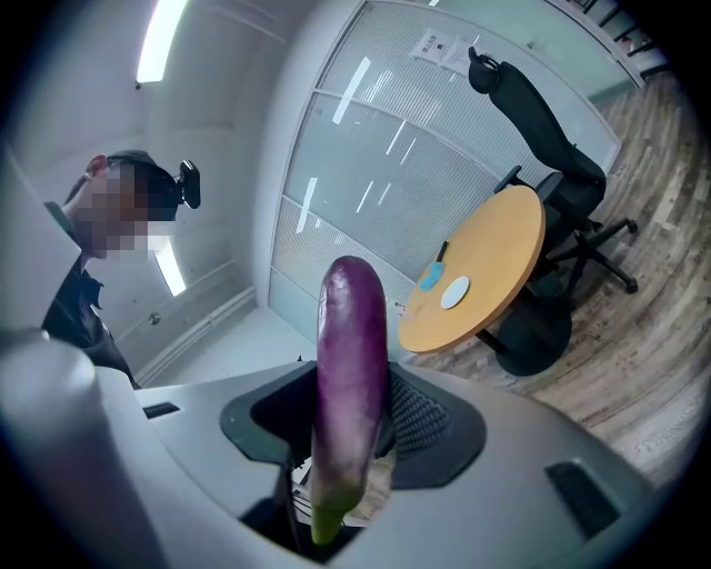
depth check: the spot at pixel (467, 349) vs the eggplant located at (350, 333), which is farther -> The spot at pixel (467, 349) sits farther back.
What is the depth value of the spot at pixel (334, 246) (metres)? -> The spot at pixel (334, 246) sits about 1.72 m away.
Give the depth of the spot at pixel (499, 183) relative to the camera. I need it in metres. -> Roughly 0.81 m from the viewpoint.
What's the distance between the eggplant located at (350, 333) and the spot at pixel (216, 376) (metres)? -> It comes to 3.17 m.
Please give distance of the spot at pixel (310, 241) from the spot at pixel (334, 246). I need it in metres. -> My estimate is 0.32 m.
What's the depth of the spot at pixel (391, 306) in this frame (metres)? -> The depth is 0.90 m.
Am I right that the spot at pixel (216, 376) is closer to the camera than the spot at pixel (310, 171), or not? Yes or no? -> no
